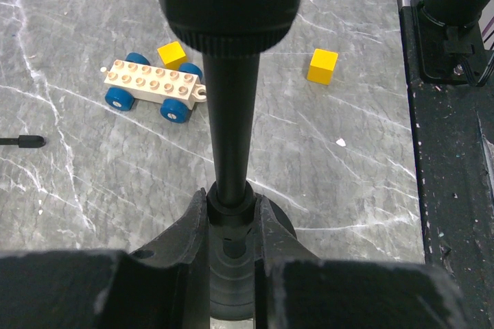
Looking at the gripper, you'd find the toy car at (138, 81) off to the left in this shot.
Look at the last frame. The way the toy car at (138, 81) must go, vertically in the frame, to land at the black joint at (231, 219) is down.
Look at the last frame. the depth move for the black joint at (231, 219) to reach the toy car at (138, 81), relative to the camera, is farther
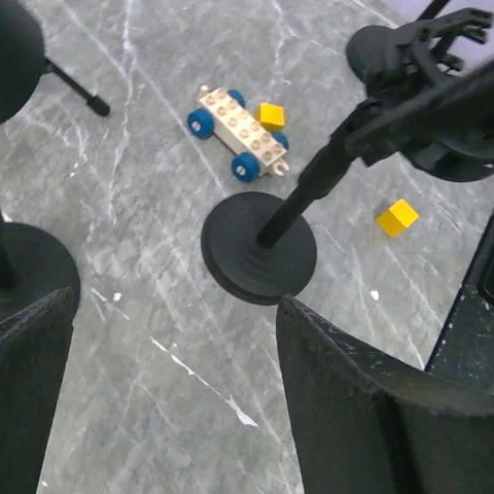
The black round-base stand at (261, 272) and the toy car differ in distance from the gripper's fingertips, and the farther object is the toy car.
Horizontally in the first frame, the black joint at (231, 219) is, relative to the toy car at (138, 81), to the right.
